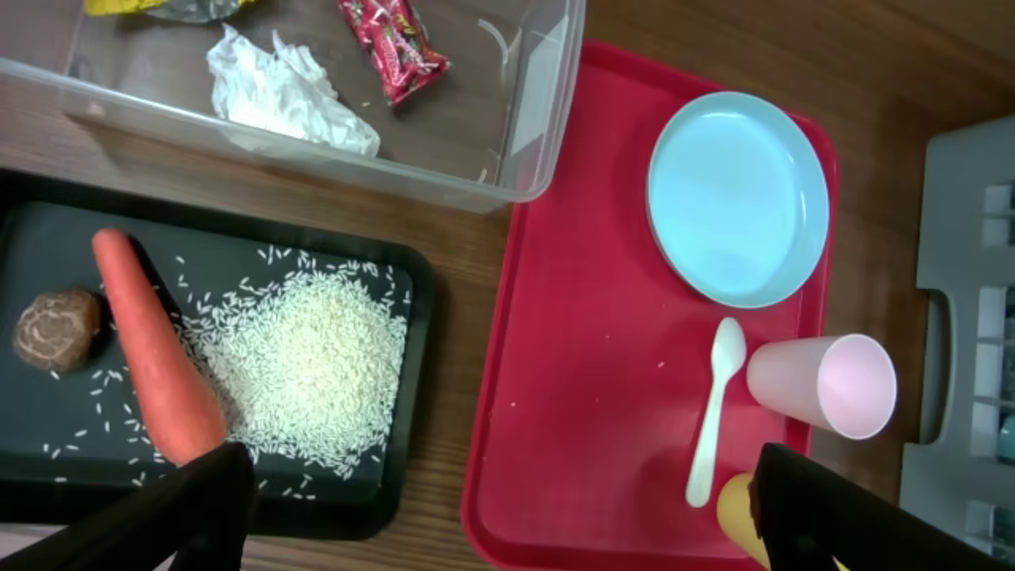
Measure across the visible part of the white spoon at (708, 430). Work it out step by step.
Actual size ≈ 15.6 cm
Edge pixels: (690, 504), (736, 321)
Size in pixels = √((736 − 690)² + (504 − 321)²) = 189 px
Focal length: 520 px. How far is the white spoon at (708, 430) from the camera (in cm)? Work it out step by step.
Depth = focal length × actual size ÷ size in pixels = 520 × 15.6 ÷ 189 = 42.9 cm
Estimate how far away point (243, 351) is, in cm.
33.5
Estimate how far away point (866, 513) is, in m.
0.07
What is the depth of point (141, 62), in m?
0.33
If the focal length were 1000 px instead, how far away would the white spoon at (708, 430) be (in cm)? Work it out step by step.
Depth = focal length × actual size ÷ size in pixels = 1000 × 15.6 ÷ 189 = 82.5 cm
